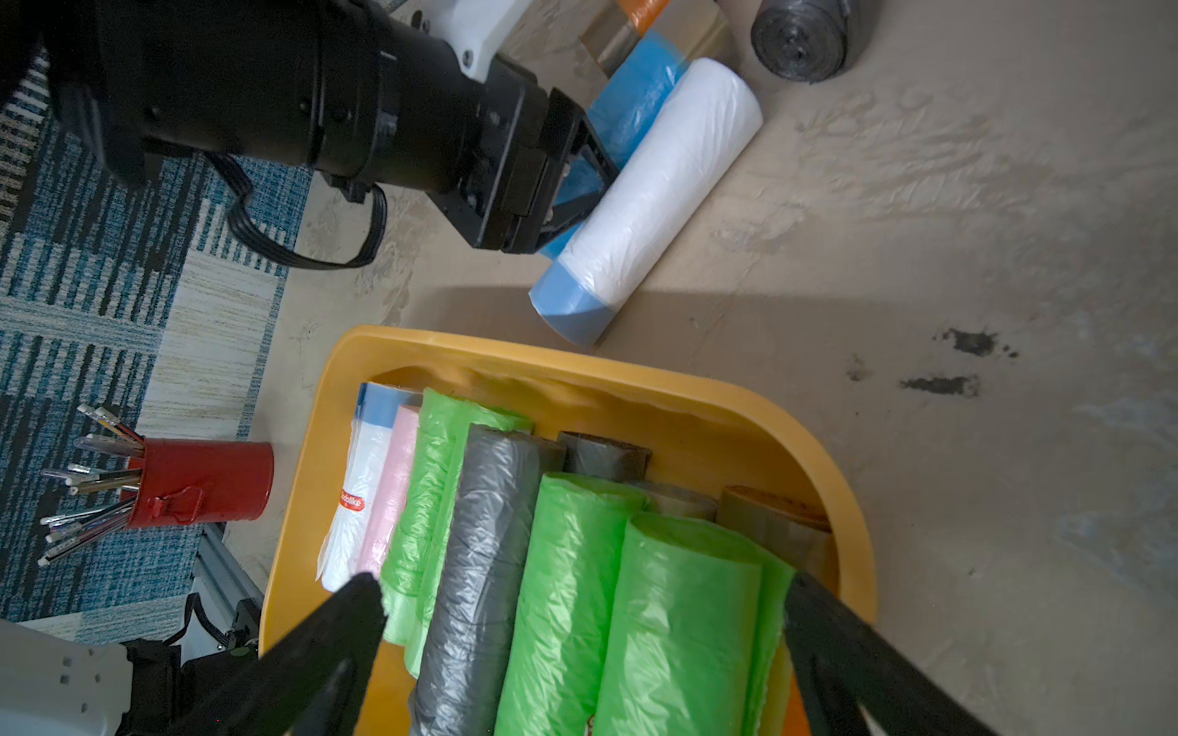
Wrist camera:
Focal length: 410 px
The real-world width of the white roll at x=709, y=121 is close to 0.043 metres.
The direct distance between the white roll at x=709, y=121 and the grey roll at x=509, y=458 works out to 0.178 metres.
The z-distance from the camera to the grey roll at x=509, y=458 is 0.176 metres.
